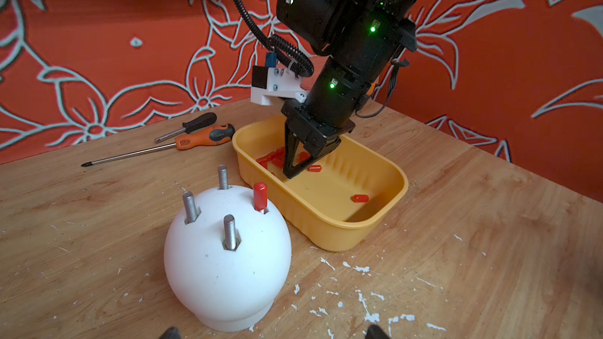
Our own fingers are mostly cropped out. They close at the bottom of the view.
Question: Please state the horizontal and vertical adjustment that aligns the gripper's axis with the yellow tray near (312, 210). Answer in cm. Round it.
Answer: 5 centimeters right, 5 centimeters down

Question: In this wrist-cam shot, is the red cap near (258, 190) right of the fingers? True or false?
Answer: false

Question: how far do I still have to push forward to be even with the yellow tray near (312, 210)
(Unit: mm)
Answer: 184 millimeters

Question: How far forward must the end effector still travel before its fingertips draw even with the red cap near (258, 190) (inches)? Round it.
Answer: 5 inches

